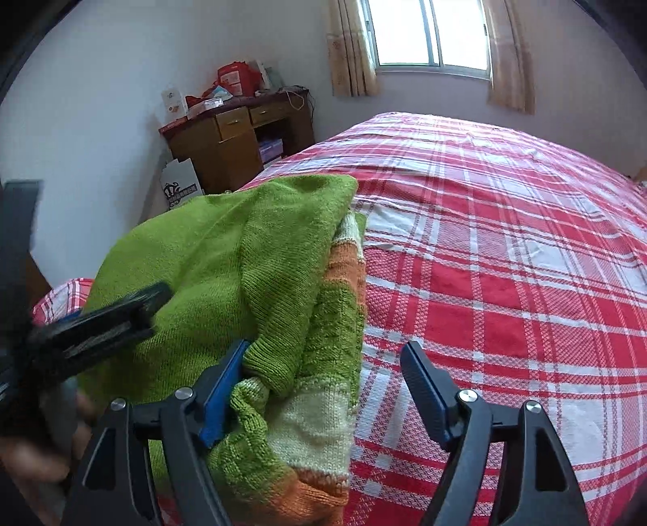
the spot at column 272, row 149 depth estimate = 158.6 centimeters
camera-to-spot at column 126, row 161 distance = 103.9 centimeters
the spot at column 249, row 179 observed depth = 142.3 centimeters
far object the spot at column 443, row 328 vs the spot at column 322, row 293 = the spot at column 443, row 328
real distance the spot at column 443, row 328 to the spot at column 223, row 320 = 11.9 centimeters
the spot at column 223, row 320 camera range = 10.6 centimeters
depth of the spot at column 400, row 308 = 14.6 centimeters
Euclidean distance the spot at column 400, row 308 to the spot at column 126, row 161 = 172.9 centimeters
